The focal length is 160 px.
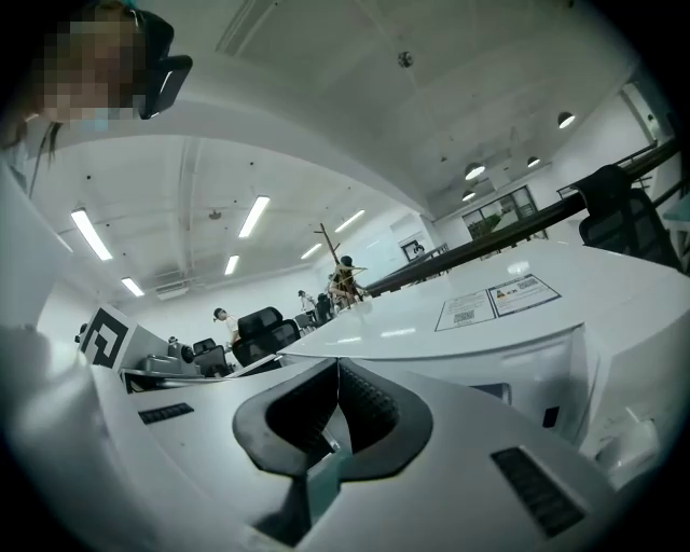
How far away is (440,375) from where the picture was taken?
87mm

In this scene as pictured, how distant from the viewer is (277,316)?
3.937 ft

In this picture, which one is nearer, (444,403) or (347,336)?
(444,403)

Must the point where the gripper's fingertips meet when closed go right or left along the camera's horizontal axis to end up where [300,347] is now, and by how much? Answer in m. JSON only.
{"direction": "left", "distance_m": 0.059}

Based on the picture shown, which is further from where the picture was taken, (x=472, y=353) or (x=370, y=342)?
(x=370, y=342)

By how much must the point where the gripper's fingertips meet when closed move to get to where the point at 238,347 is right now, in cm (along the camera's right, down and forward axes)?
(-74.6, 46.4, 89.8)

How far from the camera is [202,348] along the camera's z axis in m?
1.69

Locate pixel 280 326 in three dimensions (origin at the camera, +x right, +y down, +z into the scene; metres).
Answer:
(-0.480, 0.386, 1.183)

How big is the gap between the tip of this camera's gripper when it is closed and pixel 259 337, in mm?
1222

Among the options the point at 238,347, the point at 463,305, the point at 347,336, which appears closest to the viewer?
the point at 463,305

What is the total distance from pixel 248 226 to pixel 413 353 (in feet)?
11.08

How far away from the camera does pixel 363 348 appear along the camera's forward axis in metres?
0.15

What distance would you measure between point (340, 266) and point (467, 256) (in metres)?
1.07

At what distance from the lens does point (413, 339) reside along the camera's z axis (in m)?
0.13

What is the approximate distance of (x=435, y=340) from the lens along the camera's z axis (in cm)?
10.8

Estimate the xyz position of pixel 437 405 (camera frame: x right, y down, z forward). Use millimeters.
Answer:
(38, 52, 50)

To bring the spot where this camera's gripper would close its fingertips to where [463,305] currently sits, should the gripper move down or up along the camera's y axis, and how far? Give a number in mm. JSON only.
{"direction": "up", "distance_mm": 24}

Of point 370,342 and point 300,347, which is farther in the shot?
point 300,347

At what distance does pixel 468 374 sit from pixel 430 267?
31.05 inches

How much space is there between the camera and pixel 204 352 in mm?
1663

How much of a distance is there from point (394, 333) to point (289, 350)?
0.558ft

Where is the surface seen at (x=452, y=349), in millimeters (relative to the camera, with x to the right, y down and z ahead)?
(69, 46, 86)

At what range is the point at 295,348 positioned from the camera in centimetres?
24.0

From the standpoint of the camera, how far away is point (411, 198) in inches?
114.74

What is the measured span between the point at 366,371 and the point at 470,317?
96 millimetres

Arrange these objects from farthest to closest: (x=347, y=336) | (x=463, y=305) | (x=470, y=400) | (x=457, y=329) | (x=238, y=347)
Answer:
(x=238, y=347) > (x=347, y=336) > (x=463, y=305) > (x=457, y=329) > (x=470, y=400)

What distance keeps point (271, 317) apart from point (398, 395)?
127.0 centimetres
